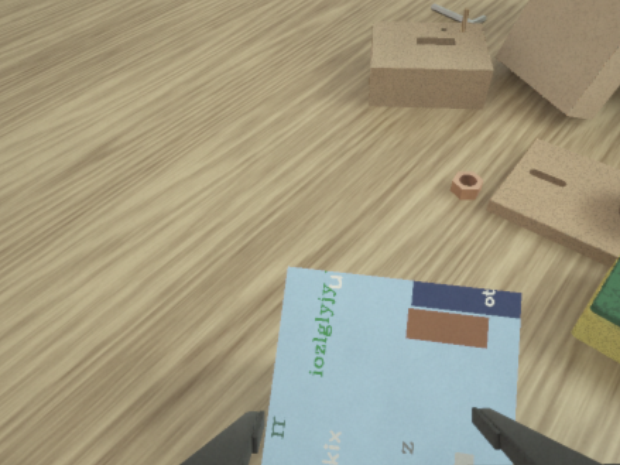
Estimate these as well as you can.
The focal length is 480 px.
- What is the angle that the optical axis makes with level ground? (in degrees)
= 49
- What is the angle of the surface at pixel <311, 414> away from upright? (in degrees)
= 60
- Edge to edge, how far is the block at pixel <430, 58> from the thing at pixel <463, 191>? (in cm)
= 9.3
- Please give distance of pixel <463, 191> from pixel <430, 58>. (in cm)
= 13.3
